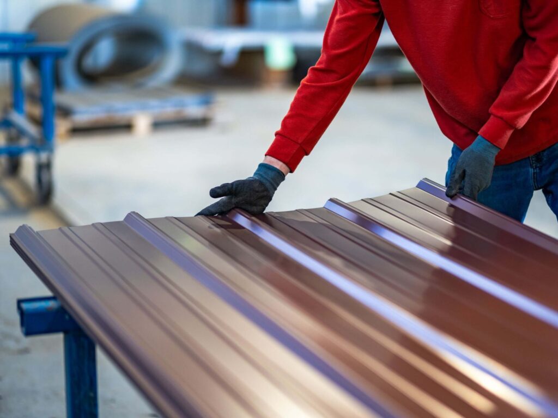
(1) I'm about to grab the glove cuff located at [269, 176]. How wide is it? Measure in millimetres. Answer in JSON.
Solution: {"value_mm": 65}
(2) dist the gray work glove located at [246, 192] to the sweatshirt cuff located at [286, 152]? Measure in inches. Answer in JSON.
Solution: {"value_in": 5.9}
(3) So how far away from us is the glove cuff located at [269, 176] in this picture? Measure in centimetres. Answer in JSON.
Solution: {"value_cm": 249.1}
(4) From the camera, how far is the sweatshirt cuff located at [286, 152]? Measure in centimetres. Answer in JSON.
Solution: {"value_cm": 252.4}
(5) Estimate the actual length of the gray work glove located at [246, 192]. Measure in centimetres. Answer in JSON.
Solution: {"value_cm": 22.5}
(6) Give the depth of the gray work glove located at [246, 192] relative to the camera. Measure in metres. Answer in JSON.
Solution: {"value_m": 2.461}
